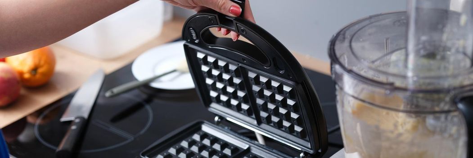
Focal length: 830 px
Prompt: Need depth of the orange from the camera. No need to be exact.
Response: About 1.4 m

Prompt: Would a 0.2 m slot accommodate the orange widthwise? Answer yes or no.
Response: Yes

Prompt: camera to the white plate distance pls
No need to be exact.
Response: About 1.5 m

